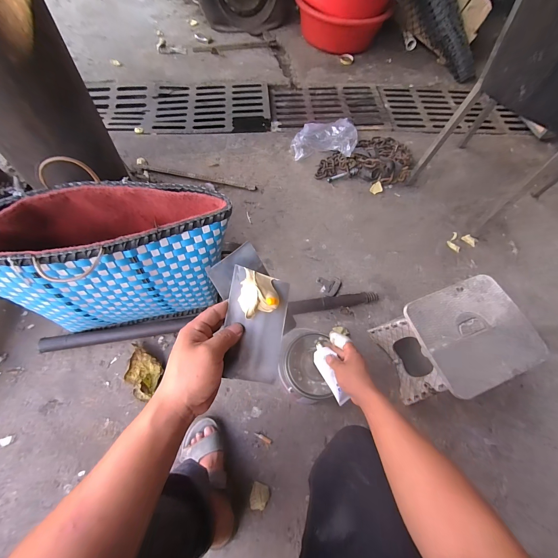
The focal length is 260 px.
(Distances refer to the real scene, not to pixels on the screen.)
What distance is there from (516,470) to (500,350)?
0.393 metres

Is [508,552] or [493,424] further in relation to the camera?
[493,424]

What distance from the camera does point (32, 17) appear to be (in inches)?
19.58

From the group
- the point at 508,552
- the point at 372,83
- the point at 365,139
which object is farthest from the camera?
the point at 372,83

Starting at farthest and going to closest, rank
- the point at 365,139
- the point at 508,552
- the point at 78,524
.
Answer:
1. the point at 365,139
2. the point at 508,552
3. the point at 78,524

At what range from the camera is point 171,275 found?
620 millimetres

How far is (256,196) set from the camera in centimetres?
107.0

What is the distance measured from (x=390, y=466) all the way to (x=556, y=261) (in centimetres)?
120.8

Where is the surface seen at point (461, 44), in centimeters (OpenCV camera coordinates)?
(104.3, -134.1, 150.1)

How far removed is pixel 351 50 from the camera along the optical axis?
1663 mm

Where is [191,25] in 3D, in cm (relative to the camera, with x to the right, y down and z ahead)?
(-59.5, -173.2, 179.4)

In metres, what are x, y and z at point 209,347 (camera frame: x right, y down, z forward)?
(-0.072, 0.071, 0.272)

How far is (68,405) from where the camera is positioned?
704mm

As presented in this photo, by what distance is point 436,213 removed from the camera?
1.066 meters

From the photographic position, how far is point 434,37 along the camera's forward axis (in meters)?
1.548

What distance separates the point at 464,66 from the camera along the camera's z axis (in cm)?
153.0

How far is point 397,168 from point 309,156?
0.379 m

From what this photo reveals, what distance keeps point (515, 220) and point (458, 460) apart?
991 mm

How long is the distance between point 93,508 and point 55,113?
771 mm

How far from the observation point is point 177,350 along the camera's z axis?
277 mm

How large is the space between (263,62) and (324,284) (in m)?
1.504

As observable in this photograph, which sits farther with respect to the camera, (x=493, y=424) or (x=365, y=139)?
(x=365, y=139)
